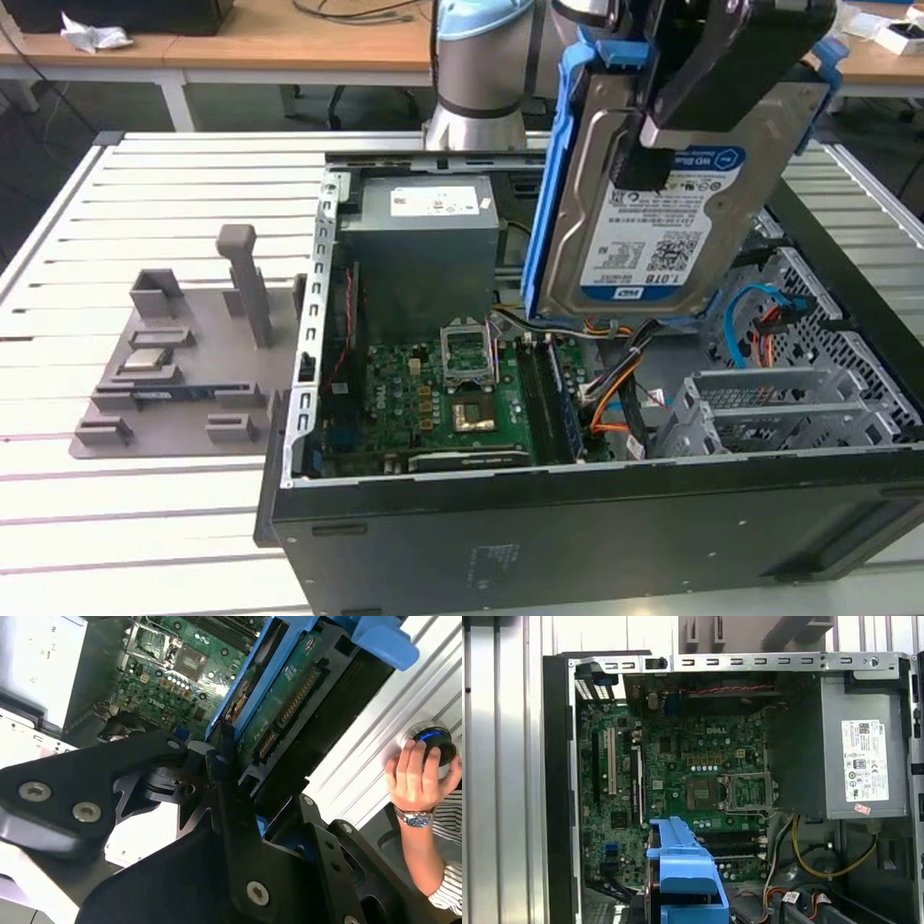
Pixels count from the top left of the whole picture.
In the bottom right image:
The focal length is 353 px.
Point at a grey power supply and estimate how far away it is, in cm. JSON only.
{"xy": [861, 755], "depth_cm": 33.4}
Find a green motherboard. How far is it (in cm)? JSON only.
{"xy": [683, 763], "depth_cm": 46.9}
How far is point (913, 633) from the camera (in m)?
0.51
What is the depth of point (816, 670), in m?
0.32
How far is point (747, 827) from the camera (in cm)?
46.9
